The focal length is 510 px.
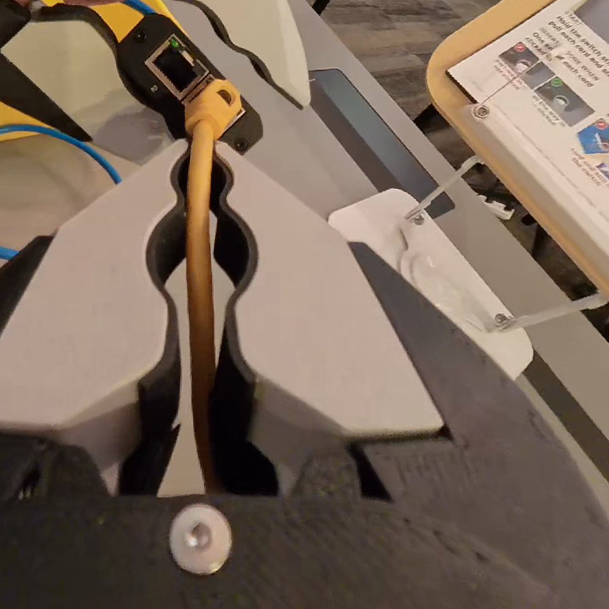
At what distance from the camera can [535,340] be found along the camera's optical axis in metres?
0.645

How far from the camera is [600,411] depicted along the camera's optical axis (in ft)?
2.120

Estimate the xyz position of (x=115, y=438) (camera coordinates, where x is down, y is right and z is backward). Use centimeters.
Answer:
(1.8, -2.7, -7.1)

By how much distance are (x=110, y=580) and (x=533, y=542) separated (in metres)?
0.044

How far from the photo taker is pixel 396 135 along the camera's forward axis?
70.3cm

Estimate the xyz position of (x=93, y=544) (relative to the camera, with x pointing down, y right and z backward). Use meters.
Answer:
(0.023, -0.021, -0.052)

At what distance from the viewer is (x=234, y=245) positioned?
10.1cm

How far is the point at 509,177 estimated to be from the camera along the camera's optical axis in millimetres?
437

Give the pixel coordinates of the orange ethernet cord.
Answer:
(200, 242)

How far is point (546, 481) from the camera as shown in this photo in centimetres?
7.2

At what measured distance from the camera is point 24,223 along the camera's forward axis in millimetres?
342

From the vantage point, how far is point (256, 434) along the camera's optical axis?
3.12 inches
